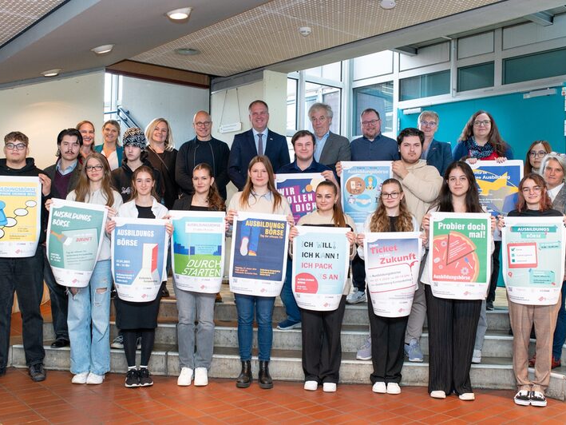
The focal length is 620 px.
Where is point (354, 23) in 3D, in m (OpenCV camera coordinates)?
(0.69, -1.81, 5.92)

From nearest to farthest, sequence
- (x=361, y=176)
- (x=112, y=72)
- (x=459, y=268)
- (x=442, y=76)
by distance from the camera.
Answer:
(x=459, y=268), (x=361, y=176), (x=112, y=72), (x=442, y=76)

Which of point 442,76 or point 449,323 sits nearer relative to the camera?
point 449,323

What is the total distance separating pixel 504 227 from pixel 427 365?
1.23 meters

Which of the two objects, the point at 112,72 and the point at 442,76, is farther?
the point at 442,76

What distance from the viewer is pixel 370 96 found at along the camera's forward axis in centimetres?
1066

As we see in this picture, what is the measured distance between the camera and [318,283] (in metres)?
4.43

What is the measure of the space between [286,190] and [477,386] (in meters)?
2.16

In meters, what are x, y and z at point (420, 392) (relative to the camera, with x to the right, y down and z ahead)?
(1.02, 1.34, 4.60)

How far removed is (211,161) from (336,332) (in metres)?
2.07

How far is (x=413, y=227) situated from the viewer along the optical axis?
452 cm

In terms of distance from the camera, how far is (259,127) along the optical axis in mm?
5749

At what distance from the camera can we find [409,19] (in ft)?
18.9

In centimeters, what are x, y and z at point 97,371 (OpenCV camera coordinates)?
(-141, 122, 472)

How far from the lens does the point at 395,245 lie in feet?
14.4

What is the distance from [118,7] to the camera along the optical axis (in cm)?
410

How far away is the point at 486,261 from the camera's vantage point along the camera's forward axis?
4.32 meters

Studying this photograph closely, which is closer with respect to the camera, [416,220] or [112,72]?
[416,220]

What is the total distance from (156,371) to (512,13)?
170 inches

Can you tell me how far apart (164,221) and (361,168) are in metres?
1.71

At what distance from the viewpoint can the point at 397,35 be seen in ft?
20.3

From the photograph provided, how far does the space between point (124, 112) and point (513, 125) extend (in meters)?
5.64

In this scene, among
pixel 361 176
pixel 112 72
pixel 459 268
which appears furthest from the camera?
pixel 112 72
